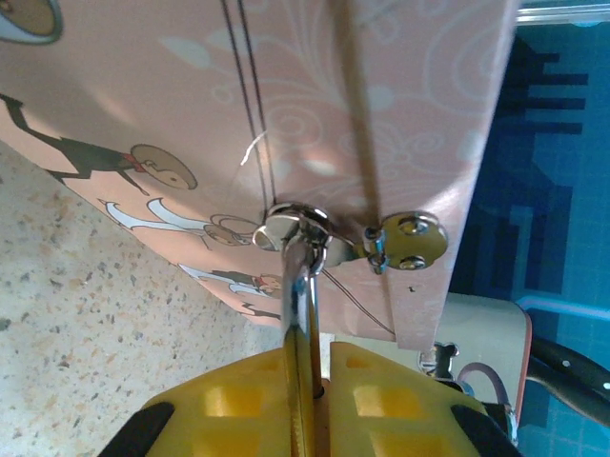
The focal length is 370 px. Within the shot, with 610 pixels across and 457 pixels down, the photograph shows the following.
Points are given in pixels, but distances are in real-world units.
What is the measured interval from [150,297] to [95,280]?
0.088 feet

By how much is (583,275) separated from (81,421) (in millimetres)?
676

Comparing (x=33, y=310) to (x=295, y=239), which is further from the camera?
(x=33, y=310)

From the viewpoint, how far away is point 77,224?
0.353 feet

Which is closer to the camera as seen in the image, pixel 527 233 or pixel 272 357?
pixel 272 357

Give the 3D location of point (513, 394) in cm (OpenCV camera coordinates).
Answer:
(21.1, 16.9, 37.3)

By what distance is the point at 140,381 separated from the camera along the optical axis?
142mm

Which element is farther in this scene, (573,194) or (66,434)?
(573,194)

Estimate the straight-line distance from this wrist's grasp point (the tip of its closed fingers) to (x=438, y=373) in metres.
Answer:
0.36

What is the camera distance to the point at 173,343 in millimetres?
158

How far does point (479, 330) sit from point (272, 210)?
38.9 centimetres

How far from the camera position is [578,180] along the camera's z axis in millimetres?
590

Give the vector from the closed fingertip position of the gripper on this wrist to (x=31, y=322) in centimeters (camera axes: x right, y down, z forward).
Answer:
(-7.5, -0.9, 0.6)

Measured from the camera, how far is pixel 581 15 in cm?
61.2

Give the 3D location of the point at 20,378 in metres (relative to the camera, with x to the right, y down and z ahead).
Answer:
(-0.076, 0.040, 0.098)

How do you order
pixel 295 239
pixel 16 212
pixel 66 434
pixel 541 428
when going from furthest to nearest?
pixel 541 428 > pixel 66 434 > pixel 16 212 > pixel 295 239

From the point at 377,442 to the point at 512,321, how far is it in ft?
1.30

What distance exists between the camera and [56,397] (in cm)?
10.9

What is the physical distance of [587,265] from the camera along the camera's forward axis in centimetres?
56.9

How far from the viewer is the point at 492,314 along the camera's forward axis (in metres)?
0.40

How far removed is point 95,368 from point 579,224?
0.68 meters

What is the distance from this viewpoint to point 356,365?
78 millimetres

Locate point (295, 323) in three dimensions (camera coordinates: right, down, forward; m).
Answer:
(-0.001, 0.016, 0.062)

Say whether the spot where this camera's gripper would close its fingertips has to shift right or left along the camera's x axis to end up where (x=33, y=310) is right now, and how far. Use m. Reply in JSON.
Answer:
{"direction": "left", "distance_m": 0.074}

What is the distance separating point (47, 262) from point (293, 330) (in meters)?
0.08

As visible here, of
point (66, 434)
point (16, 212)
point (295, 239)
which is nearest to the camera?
point (295, 239)

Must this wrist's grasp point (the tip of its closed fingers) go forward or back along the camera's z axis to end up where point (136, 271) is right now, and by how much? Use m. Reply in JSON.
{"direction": "forward", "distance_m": 0.039}
